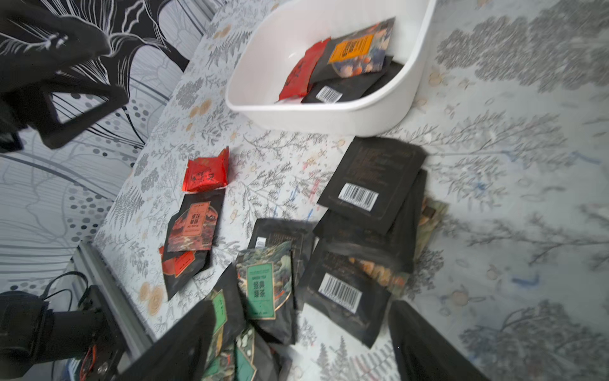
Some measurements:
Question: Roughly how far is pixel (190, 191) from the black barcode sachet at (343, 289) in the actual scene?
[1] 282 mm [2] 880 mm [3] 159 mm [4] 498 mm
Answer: [1] 282 mm

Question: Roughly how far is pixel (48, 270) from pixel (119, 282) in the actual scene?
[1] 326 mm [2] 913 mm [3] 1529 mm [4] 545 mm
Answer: [1] 326 mm

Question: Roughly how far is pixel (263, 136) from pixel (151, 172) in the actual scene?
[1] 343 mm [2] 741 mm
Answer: [1] 343 mm

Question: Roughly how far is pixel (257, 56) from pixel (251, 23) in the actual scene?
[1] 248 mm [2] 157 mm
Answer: [1] 248 mm

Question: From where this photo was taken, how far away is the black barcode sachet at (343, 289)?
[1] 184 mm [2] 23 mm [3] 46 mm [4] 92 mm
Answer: [1] 184 mm

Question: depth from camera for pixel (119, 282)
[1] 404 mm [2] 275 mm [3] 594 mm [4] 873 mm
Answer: [1] 404 mm

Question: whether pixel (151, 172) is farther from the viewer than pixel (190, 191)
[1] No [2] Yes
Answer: [2] Yes

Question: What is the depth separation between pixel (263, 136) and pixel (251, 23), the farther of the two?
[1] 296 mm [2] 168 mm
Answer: [2] 168 mm

